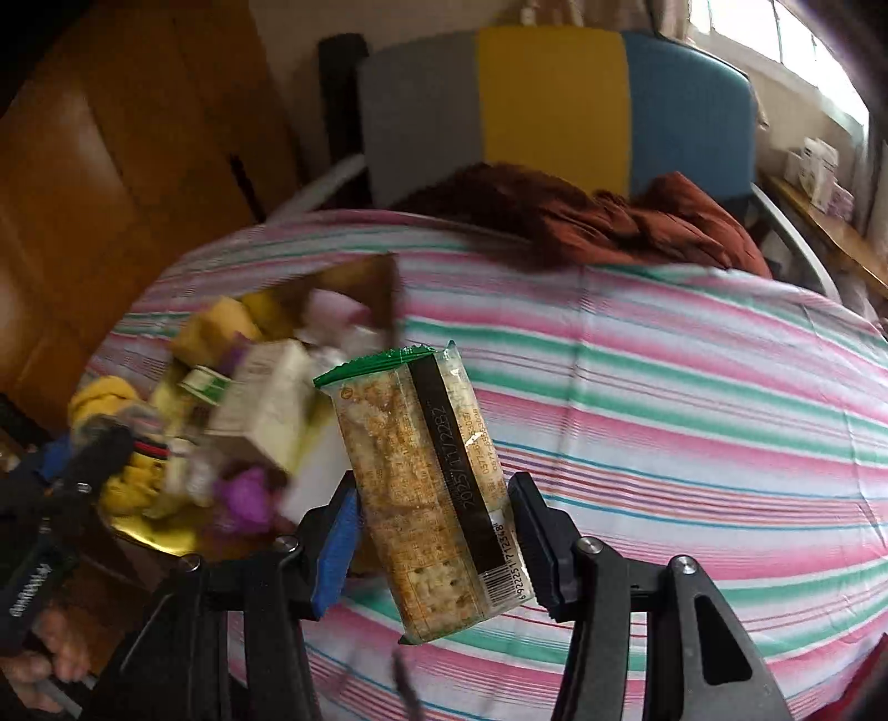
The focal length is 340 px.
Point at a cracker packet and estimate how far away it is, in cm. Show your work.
Location: (423, 459)
Endpoints: (363, 510), (499, 462)
Apparent size = sqrt((499 - 363)^2 + (510 - 462)^2) = 144 px
True size ≈ 4.7 cm
Depth = focal length * true size / apparent size = 340 * 4.7 / 144 = 11.1 cm
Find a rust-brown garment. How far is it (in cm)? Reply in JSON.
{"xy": [673, 223], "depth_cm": 30.0}
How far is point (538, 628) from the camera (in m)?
0.157
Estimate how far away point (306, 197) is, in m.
0.717
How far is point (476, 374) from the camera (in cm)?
27.5
